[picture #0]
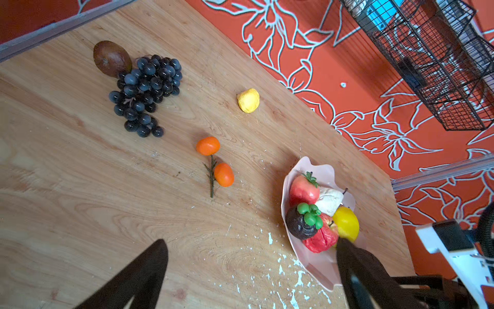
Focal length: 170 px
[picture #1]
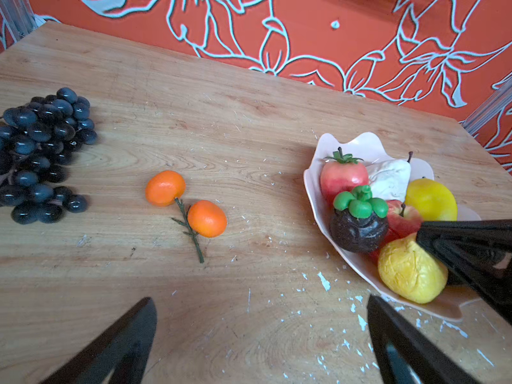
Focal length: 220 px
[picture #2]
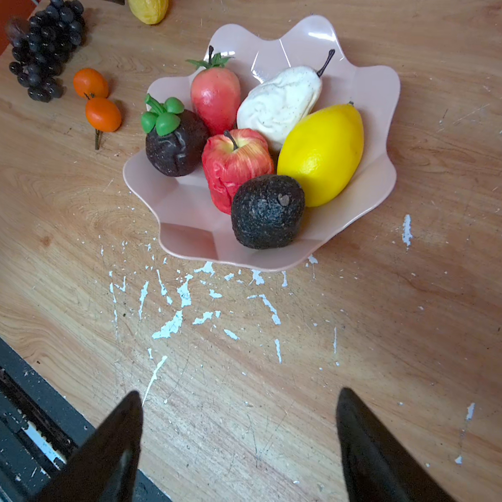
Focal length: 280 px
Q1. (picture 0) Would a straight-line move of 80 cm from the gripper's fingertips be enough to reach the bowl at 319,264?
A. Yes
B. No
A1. A

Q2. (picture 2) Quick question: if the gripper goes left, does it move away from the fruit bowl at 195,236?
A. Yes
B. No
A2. B

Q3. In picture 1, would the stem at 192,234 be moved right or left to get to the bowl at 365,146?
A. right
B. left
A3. A

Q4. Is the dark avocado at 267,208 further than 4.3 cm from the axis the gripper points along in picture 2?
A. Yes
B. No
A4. B

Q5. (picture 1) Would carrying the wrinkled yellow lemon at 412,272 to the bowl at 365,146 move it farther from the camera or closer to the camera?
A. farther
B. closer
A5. A

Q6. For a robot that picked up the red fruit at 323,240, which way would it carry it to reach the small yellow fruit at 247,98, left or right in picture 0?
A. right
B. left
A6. B

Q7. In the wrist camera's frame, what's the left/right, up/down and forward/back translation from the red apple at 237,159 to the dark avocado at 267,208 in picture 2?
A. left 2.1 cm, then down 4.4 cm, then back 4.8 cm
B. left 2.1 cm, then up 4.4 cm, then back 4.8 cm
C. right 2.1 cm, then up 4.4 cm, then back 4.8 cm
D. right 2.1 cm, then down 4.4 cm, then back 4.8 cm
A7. D

